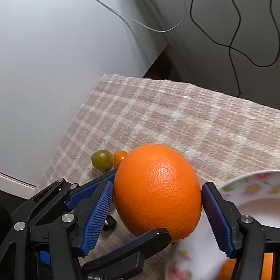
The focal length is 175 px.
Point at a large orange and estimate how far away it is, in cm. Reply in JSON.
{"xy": [157, 190], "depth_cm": 9.8}
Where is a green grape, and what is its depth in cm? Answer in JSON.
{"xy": [101, 159], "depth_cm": 25.1}
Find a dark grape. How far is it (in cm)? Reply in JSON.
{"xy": [110, 224], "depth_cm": 21.0}
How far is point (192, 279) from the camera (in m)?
0.128
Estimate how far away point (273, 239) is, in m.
0.060
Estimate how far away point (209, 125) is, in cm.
22.0
